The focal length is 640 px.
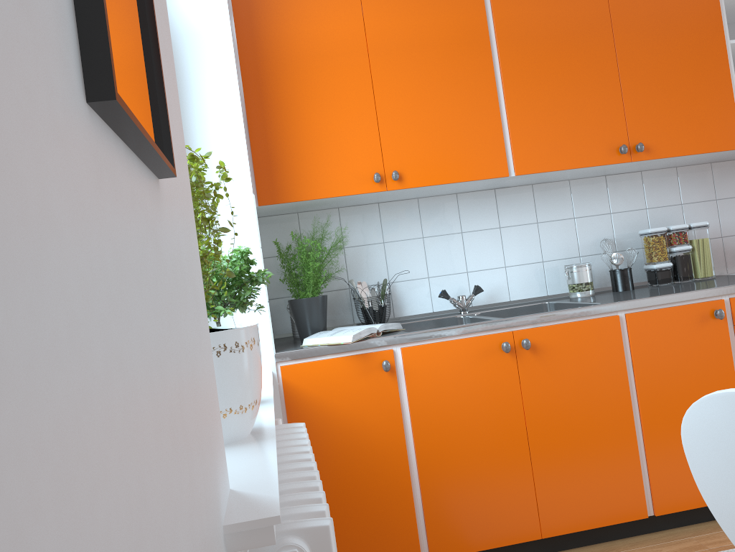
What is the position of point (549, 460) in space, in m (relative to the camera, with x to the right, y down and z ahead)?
(0.72, 0.69, 2.28)

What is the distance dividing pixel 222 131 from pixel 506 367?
1.30 metres

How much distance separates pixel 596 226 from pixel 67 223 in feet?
10.0

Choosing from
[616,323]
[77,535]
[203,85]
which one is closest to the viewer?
[77,535]

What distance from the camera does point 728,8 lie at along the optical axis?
9.74ft

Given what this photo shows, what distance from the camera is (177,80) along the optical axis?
2.17 meters

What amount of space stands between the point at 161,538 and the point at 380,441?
1.86m

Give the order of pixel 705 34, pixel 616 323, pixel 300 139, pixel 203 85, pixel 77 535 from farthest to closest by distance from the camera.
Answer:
pixel 705 34, pixel 300 139, pixel 616 323, pixel 203 85, pixel 77 535

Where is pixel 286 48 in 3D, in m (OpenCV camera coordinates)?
(-0.25, -0.88, 2.53)

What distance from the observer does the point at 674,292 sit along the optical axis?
7.97 ft

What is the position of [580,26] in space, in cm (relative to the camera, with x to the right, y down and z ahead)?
(98, -103, 270)

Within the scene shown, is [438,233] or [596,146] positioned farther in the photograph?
[438,233]

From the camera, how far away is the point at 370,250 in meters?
2.91

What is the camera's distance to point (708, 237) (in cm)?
290

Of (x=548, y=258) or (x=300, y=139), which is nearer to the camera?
(x=300, y=139)

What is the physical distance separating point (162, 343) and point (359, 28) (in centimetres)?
232

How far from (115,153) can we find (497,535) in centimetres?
219

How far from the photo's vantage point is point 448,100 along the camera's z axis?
261 centimetres

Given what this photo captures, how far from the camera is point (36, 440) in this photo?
23 centimetres

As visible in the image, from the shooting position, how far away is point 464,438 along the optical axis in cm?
225

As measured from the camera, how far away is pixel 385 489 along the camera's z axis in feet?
7.23

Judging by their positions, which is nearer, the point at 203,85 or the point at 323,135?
the point at 203,85

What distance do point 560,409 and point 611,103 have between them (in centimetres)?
132
